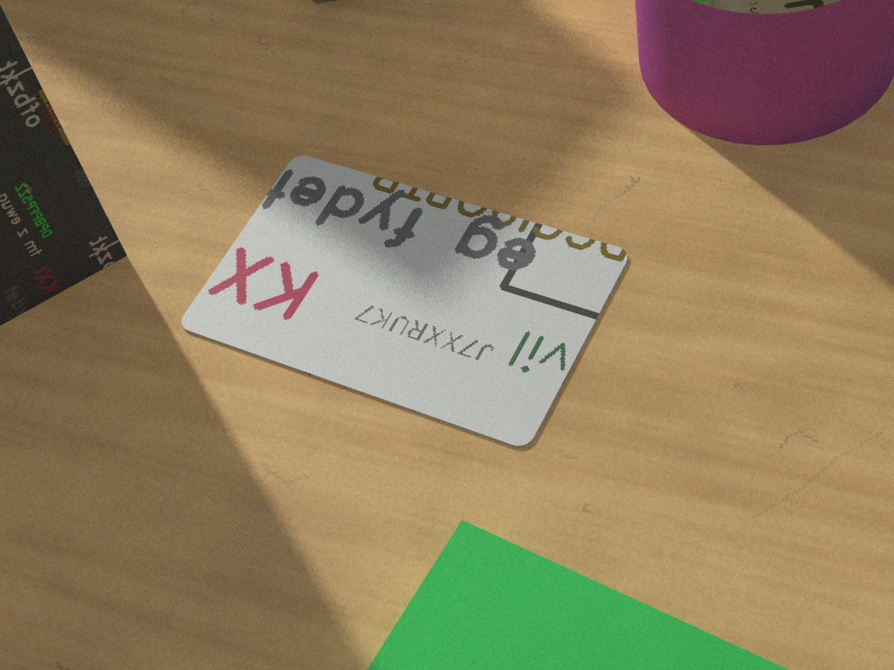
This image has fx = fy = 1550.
> Looking at this photo, is the spot at (x=450, y=653) farther from the camera than the card at (x=410, y=298)? Reply YES or NO.
NO
> I need to know which of the spot at (x=632, y=7) and the spot at (x=790, y=374) is farther from the camera. Tell me briefly.
Looks like the spot at (x=632, y=7).
> Compute the depth of the spot at (x=11, y=323) in camera coordinates. Measure in cm. Tell me briefly.
35.2 centimeters, roughly.
> What depth does the camera see the spot at (x=370, y=284) at (cm)? Answer in a sentence.
The depth is 34.2 centimeters.
> What is the distance between the card at (x=410, y=298) and the spot at (x=17, y=226), measured point to point (cm)? Tell me briefly.
About 8.6 centimeters.
